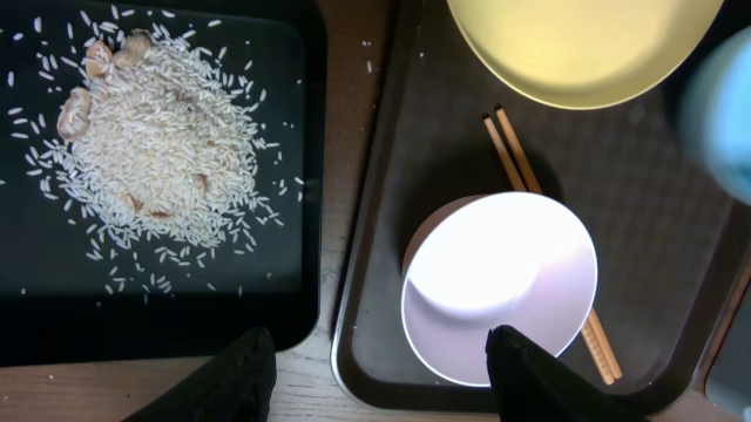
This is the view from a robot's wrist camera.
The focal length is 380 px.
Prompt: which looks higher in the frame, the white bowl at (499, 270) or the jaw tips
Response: the white bowl at (499, 270)

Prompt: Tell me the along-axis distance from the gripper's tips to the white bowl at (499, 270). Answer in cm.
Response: 14.7

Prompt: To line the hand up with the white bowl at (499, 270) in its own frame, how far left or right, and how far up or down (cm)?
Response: right: 8.4 / down: 7.9

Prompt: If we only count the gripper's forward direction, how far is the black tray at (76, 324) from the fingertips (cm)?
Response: 9.3

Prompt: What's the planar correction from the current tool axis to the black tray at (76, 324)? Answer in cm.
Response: left: 17.0 / down: 7.9

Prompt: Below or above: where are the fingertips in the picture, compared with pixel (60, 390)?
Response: above

